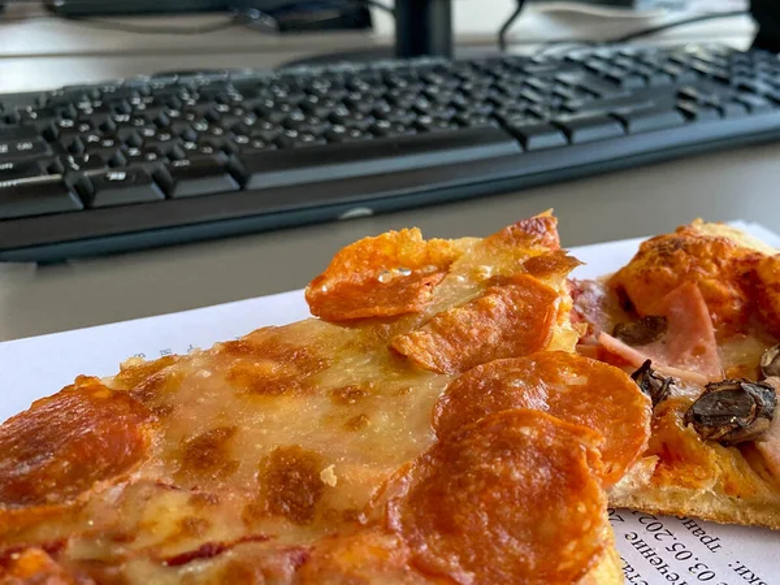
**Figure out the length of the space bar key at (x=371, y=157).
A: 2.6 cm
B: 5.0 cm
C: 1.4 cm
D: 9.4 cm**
D

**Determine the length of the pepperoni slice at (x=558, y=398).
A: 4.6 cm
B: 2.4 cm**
A

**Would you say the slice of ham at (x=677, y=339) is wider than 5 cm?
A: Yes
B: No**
B

